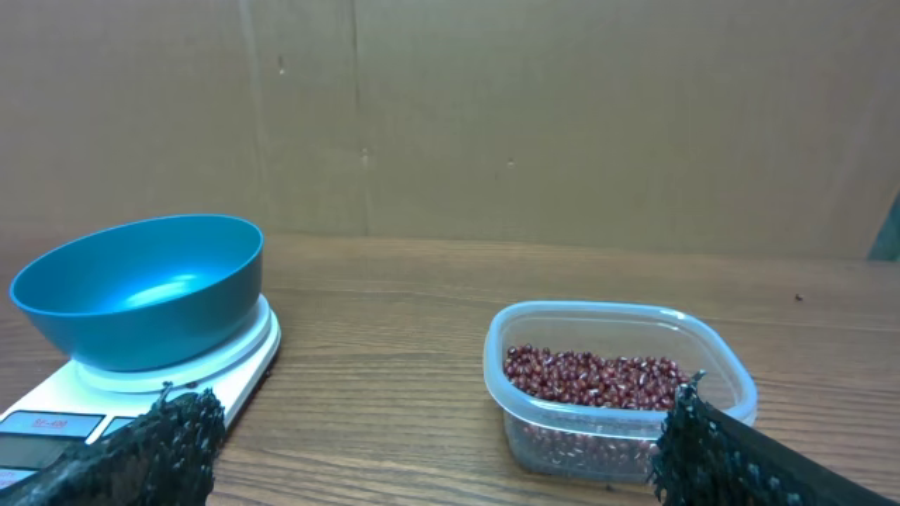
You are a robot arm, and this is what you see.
> In the gripper's frame, what's the up/down move from the current aim to the container near x=582, y=442 in mm? Roughly is fine. Number only. Positive means up.
-137
> Relative to where the hand is now, is the blue bowl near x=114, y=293 left or right?
left
> What's the lateral misalignment of the container near x=582, y=442 relative to the jaws in mm? Roughly is fine. Number only. Use signs: + is right.
77
> How far are the gripper fingertips from the white scale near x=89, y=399 in mm? Roughly is fine. Number only.
346
> Looking down the gripper's axis, how far ahead of the tips is the container near x=582, y=442 in mm? Roughly is fine. Number only.
120
> How far must the jaws travel forward to reach the level of the blue bowl in mm? Roughly is fine. Number only.
269
